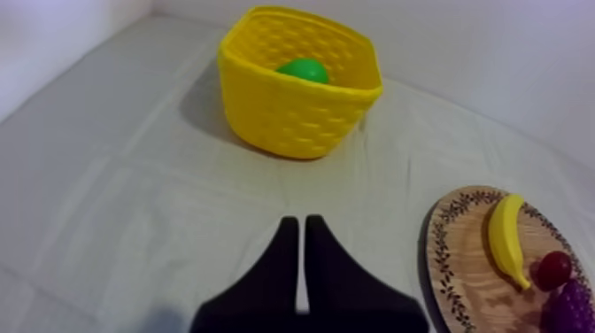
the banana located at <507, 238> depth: 36.0 centimeters
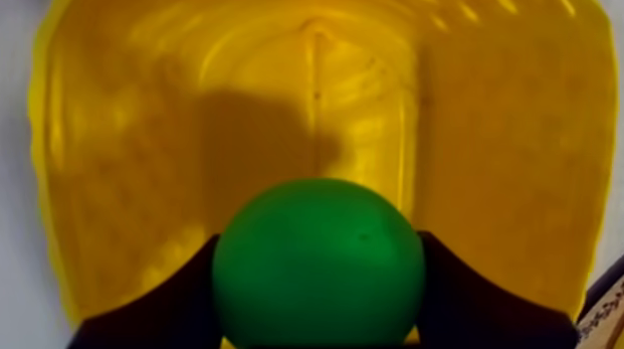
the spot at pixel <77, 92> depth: 10.6 centimeters
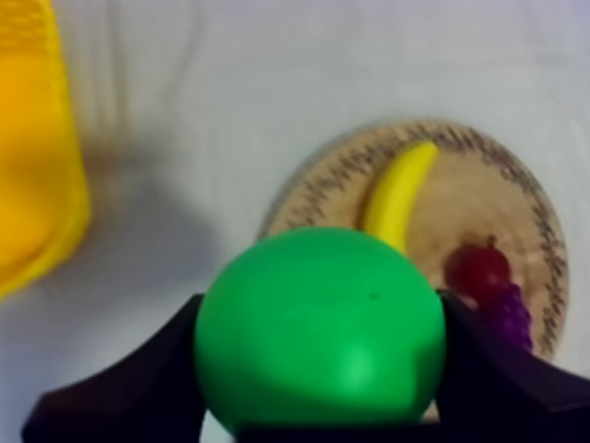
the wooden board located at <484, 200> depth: 42.2 centimeters
